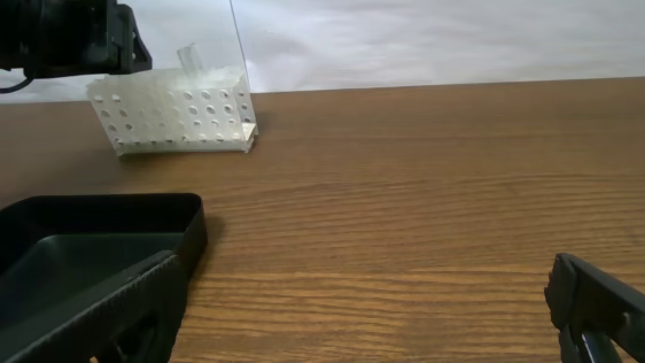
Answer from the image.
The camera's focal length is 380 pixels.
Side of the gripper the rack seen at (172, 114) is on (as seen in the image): left
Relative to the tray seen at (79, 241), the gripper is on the right.
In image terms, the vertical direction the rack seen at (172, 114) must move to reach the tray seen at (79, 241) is down.
